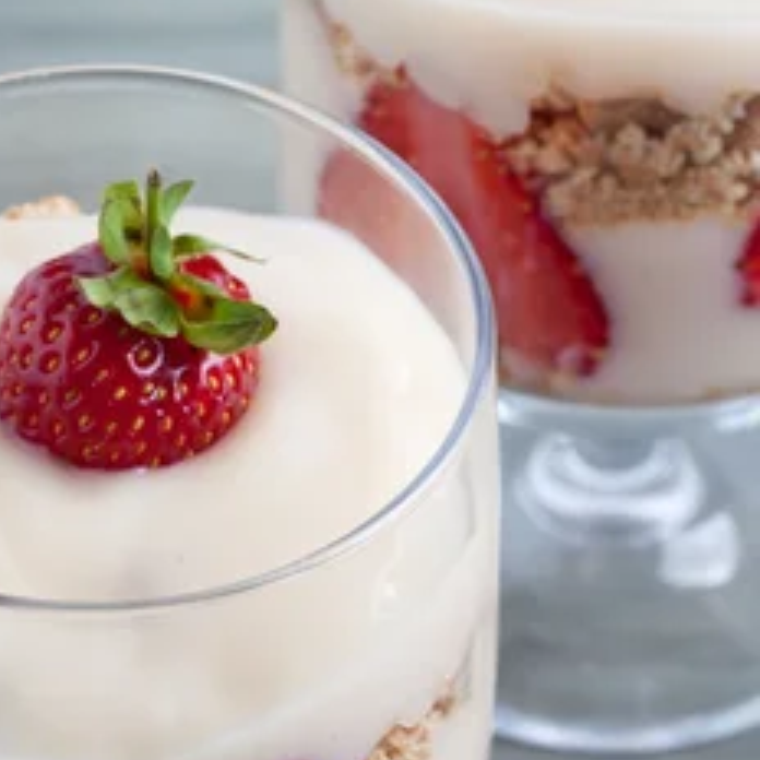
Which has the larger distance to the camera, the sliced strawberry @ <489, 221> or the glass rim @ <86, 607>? the sliced strawberry
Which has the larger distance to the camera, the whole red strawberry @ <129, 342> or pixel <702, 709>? pixel <702, 709>
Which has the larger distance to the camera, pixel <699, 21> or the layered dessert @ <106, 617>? pixel <699, 21>
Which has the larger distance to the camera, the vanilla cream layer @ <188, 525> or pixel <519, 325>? pixel <519, 325>
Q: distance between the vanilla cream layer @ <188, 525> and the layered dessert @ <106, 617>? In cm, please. ~2.7 cm
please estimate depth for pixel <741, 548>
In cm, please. ~71.5 cm
